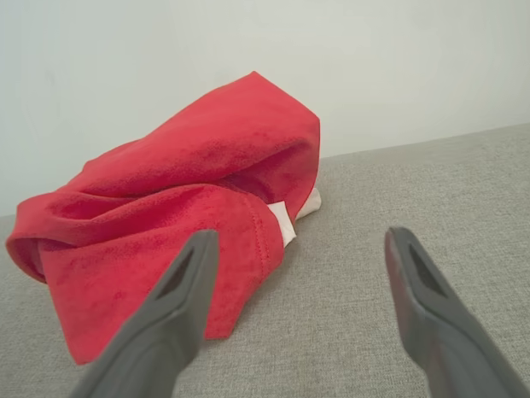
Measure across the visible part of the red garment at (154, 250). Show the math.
Actual span ≈ 18.4 cm
Edge pixels: (56, 307), (318, 157)
Apparent span = √((318 − 56)² + (307 − 157)²) = 302 px
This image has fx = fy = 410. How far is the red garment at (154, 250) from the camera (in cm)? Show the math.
Depth = focal length × actual span / apparent span = 410 × 18.4 / 302 = 25.0 cm
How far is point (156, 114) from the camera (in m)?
0.608
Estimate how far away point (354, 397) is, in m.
0.197
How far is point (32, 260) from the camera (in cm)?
22.5
